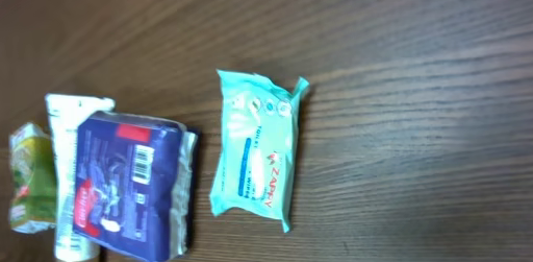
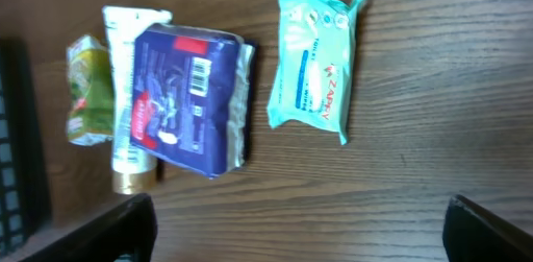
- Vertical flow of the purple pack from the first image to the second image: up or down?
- up
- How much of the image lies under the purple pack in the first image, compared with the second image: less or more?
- less
